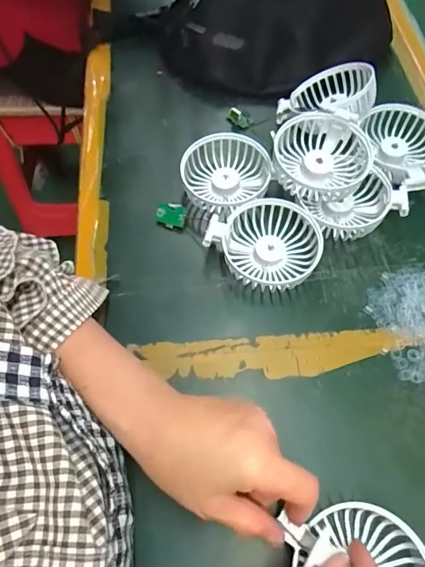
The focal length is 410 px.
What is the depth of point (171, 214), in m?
0.415
